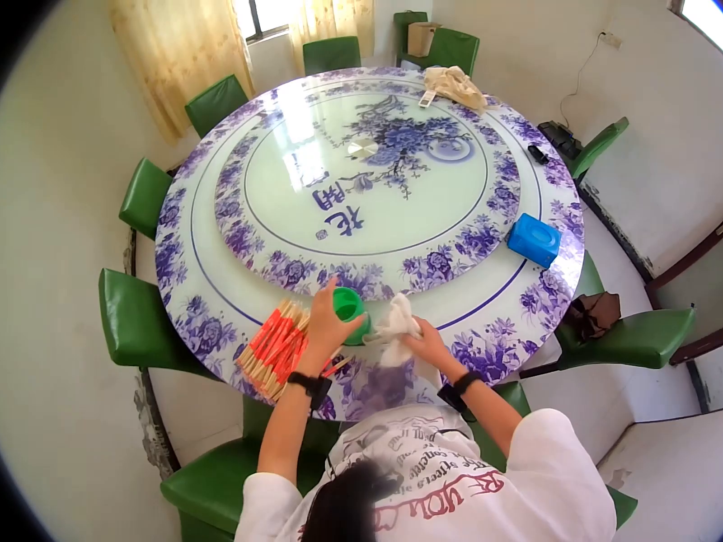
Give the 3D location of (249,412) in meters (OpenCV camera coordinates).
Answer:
(-0.415, 0.505, 0.853)

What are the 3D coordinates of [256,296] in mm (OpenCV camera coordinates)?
(-293, 70, 738)

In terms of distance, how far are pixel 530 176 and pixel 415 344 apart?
0.795m

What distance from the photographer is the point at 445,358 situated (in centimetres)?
48.9

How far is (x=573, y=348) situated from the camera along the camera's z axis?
2.840ft

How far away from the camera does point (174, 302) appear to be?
74.4cm

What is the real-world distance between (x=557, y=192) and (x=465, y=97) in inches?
22.75

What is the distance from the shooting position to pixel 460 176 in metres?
0.848

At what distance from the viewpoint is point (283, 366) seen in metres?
0.622

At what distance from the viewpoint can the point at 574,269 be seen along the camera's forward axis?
2.278ft

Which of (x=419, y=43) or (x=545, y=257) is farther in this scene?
(x=419, y=43)

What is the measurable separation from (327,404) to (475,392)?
354 mm

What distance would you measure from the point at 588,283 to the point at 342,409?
1141mm

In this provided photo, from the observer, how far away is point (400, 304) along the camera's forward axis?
0.552 m

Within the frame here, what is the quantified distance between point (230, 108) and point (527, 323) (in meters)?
1.733

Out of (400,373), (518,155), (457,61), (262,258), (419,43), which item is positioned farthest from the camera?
(419,43)

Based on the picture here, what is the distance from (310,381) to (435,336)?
0.866ft

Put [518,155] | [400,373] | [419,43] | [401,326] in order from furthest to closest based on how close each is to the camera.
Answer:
[419,43] > [518,155] > [400,373] > [401,326]

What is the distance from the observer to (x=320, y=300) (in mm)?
535

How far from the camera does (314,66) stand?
1398 millimetres

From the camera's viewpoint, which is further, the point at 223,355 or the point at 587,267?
the point at 587,267

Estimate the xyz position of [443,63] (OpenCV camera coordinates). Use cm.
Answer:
(55.8, -150.9, 153.2)

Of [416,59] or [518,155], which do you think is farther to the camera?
[416,59]
